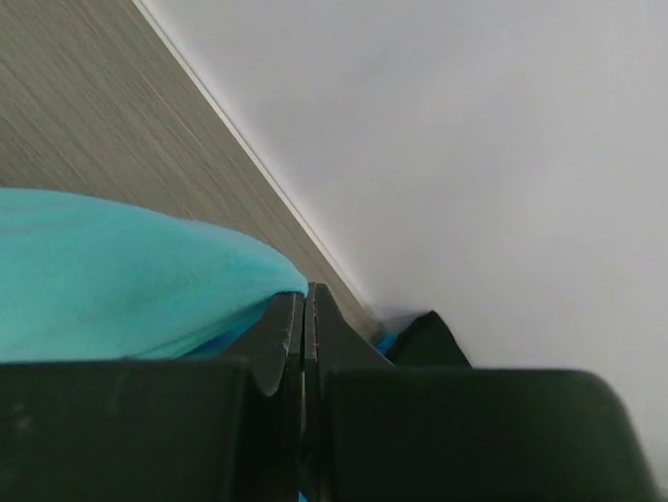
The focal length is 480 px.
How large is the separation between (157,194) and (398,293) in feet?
0.888

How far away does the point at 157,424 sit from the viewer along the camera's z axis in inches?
1.25

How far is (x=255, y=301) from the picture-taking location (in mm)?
139

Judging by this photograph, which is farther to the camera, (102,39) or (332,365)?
(102,39)

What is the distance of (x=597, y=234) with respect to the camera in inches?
13.93

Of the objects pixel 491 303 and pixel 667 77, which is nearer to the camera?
pixel 667 77

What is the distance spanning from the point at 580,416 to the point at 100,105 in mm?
448

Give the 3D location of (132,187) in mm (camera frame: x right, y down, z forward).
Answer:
(-175, -55, 407)

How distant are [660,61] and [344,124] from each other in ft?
0.746

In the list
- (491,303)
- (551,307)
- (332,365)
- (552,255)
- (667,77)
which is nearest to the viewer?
(332,365)

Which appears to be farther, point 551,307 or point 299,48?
point 551,307

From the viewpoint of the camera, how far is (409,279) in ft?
1.654

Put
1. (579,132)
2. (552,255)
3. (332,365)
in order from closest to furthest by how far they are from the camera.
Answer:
(332,365)
(579,132)
(552,255)

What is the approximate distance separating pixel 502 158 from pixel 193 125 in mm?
282

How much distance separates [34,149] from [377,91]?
0.274 m

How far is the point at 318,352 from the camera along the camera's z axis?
90 millimetres

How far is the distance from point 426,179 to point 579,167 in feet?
0.388

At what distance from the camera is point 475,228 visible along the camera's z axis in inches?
16.21

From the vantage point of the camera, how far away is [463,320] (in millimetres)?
501

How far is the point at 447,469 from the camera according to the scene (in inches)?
1.21

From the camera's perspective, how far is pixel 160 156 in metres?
0.427

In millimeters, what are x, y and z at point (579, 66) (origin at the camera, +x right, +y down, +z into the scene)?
(146, -110, 286)

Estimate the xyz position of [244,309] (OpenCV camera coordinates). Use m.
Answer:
(-0.026, 0.017, 0.140)
